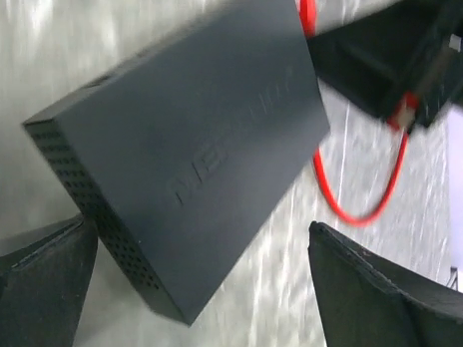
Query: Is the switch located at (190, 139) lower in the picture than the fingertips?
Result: no
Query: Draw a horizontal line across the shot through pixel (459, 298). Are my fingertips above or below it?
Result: above
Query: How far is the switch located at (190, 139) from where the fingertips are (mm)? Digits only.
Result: 36
